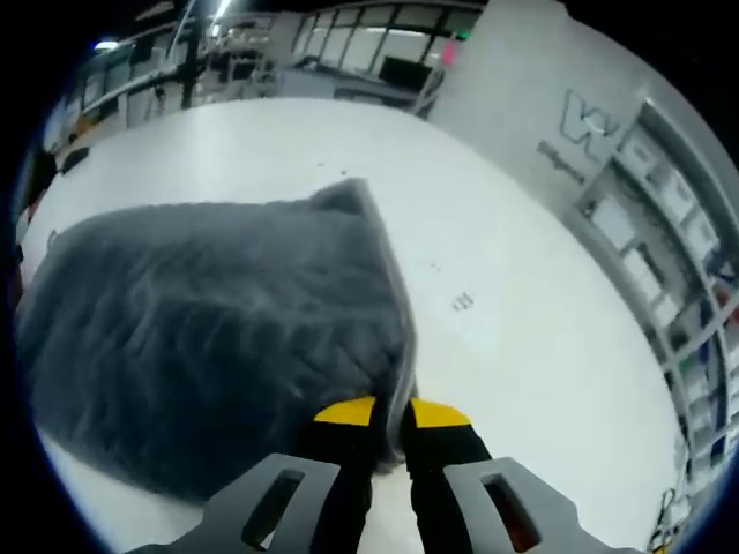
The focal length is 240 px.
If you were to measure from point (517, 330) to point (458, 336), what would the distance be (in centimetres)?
7.4

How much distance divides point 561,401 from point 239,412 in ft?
0.82

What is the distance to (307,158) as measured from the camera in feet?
0.91

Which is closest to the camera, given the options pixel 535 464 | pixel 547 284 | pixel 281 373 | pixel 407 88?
pixel 281 373

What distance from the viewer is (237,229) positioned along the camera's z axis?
12.5 cm

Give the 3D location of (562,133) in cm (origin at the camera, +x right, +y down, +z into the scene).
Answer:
(152.5, -131.3, 134.9)

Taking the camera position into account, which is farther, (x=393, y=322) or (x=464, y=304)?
(x=464, y=304)

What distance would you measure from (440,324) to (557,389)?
138 millimetres

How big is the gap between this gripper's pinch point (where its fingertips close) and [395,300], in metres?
0.05

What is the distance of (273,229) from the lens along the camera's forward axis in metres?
0.13

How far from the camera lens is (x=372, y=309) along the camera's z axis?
123mm

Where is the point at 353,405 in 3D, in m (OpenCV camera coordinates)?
(-0.012, 0.049, 0.093)

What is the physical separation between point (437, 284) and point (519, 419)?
0.426ft

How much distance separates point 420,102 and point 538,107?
1.21 m

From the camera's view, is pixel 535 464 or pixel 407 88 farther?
pixel 407 88

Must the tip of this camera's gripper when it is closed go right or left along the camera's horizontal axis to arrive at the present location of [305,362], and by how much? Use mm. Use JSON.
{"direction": "left", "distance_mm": 46}

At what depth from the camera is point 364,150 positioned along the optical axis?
1.143 feet

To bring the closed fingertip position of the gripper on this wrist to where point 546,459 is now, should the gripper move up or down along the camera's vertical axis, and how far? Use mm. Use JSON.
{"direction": "down", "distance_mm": 82}

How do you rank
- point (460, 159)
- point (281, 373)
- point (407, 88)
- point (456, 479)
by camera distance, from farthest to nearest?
point (407, 88) > point (460, 159) > point (281, 373) > point (456, 479)

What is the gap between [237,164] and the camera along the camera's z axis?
225 mm

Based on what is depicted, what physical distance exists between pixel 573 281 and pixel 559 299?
11.2 cm

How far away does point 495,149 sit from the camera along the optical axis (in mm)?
1887

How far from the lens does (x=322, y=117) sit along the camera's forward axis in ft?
1.41

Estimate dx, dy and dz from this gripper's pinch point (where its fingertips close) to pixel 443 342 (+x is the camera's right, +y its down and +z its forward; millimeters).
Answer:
(31, -16, 40)

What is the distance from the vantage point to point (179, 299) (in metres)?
0.09

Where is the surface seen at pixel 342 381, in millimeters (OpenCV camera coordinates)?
(-18, 41, 101)

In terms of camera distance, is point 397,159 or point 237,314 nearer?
point 237,314
